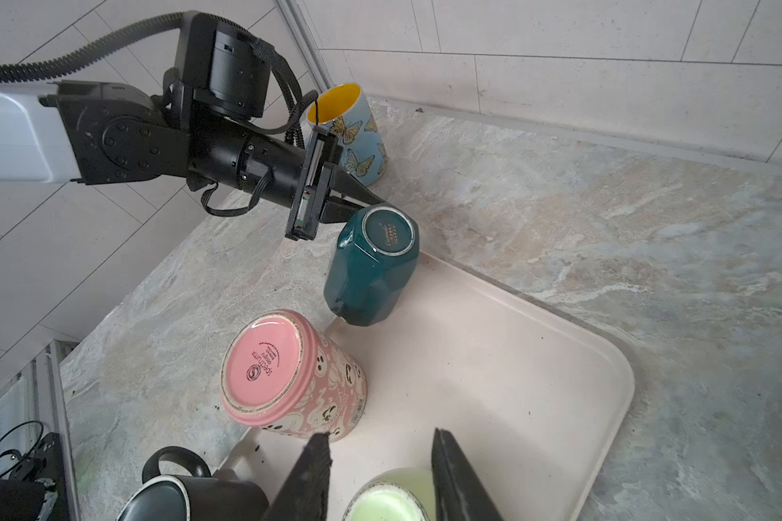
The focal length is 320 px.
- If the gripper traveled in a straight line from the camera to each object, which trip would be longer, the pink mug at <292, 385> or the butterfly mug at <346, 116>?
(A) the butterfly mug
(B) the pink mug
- A
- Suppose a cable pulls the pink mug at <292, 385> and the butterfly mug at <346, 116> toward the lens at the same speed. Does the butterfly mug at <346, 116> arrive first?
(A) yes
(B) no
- B
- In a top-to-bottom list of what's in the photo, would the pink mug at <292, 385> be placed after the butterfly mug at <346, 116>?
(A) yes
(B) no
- A
